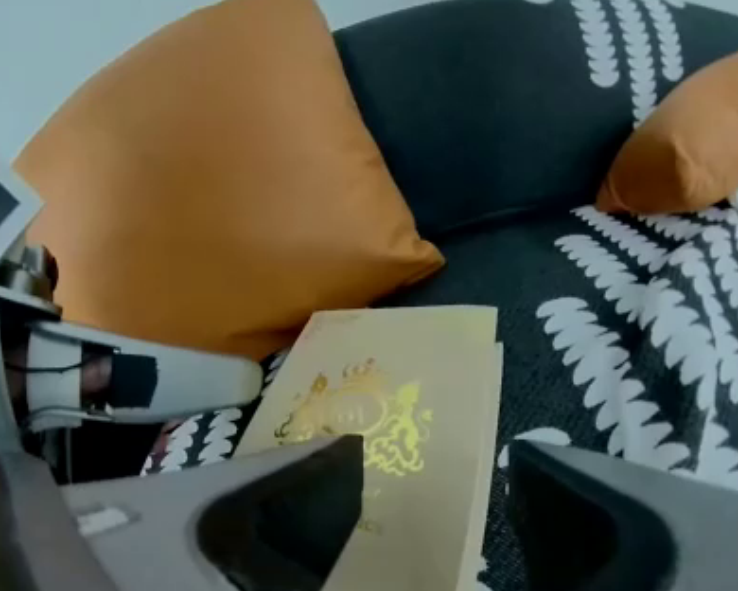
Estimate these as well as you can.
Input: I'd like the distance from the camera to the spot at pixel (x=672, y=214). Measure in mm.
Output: It's about 210 millimeters away.
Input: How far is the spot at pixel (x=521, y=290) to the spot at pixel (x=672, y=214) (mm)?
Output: 236 millimeters
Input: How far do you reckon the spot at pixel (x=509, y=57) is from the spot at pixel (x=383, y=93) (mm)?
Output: 155 millimeters
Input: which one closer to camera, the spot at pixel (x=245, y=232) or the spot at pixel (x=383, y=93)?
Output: Closer: the spot at pixel (x=245, y=232)
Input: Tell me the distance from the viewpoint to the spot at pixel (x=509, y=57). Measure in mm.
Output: Roughly 246 millimeters from the viewpoint.
